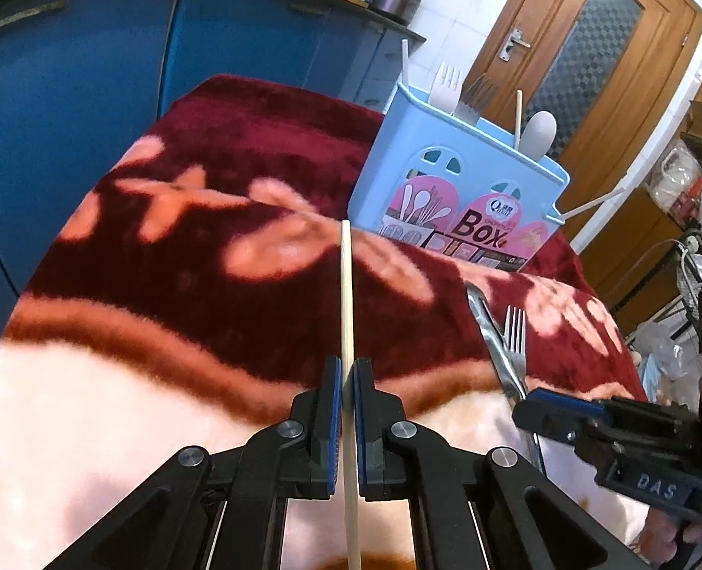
Depth reading at pixel (x=336, y=427)?
(A) 8.2 cm (B) 11.6 cm (C) 16.4 cm
Answer:
(A)
Please estimate how far pixel (x=590, y=408) lies from pixel (x=184, y=106).
(A) 44.1 cm (B) 88.0 cm
Answer:
(A)
Pixel (x=460, y=92) — depth?
(A) 22.3 cm (B) 15.1 cm
Answer:
(A)
the depth at pixel (x=530, y=197)?
(A) 4.6 cm (B) 10.1 cm (C) 22.2 cm
Answer:
(C)
what depth is pixel (x=184, y=106) at
(A) 57.4 cm (B) 28.1 cm
Answer:
(B)
Estimate how far from the lens pixel (x=512, y=276) is.
(A) 28.1 cm (B) 19.3 cm
Answer:
(A)
What's the depth of pixel (x=590, y=408) in this frame?
(A) 20.4 cm (B) 13.2 cm
Answer:
(B)
From this vantage point, how far off is pixel (x=145, y=113)?
(A) 43.2 cm (B) 87.1 cm
Answer:
(A)
